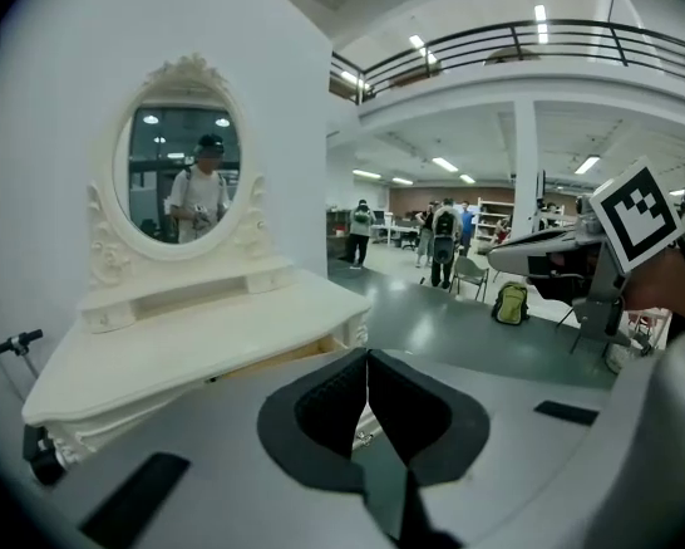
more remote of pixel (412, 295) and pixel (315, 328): pixel (412, 295)
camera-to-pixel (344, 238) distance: 4.30 metres
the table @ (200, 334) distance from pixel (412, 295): 2.30 metres
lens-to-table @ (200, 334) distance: 0.42 metres
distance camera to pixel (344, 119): 2.41 metres
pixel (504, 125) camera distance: 1.61 metres
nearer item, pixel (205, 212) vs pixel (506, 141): pixel (205, 212)
